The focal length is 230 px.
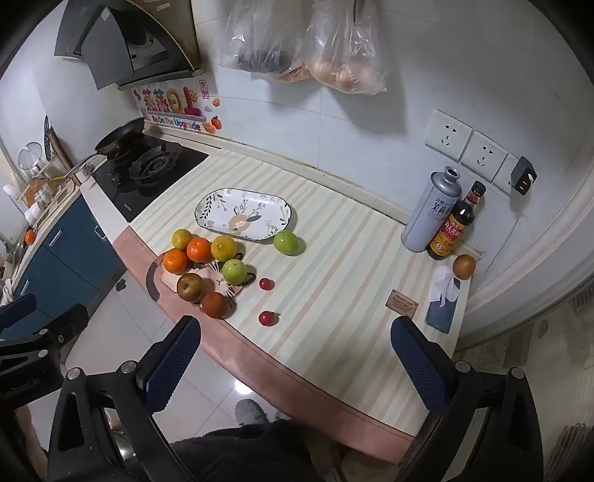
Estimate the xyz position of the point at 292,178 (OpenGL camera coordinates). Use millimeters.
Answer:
(-10, 233, -701)

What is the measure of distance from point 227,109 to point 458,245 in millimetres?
838

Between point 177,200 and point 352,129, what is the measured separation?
0.567m

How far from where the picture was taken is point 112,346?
1.081m

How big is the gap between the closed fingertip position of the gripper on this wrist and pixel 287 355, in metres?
0.338

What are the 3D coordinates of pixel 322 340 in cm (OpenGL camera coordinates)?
(5.3, -17.9, -43.7)

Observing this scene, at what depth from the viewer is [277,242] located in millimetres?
522

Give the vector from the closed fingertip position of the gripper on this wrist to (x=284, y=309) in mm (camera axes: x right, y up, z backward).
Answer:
(-25, -84, -347)

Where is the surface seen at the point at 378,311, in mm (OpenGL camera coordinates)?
(182, -129, -468)

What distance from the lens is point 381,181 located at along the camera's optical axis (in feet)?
1.829

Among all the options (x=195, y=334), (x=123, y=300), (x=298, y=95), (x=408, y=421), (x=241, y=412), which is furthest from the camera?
(x=123, y=300)

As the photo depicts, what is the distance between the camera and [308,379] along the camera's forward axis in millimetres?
394

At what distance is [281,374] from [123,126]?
54.39 inches

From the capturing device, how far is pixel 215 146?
2.728 feet

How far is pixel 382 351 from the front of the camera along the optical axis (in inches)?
16.49

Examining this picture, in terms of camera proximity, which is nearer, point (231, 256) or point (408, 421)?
point (408, 421)

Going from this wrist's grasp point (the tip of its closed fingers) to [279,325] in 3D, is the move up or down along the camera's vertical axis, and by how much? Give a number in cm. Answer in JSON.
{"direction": "down", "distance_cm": 11.5}

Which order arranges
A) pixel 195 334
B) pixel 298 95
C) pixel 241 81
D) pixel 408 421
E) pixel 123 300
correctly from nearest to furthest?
pixel 195 334 → pixel 408 421 → pixel 298 95 → pixel 241 81 → pixel 123 300

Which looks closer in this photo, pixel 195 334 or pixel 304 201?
pixel 195 334

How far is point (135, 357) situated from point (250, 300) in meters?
1.210

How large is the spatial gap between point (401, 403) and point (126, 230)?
0.896m

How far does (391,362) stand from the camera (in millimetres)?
404

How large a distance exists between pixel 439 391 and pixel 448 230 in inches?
19.70

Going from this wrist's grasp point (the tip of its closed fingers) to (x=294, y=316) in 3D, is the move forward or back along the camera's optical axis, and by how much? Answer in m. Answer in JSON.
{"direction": "forward", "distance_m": 0.338}

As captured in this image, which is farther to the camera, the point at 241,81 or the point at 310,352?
the point at 241,81

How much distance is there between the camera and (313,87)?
0.447 m

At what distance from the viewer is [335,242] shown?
0.567 m
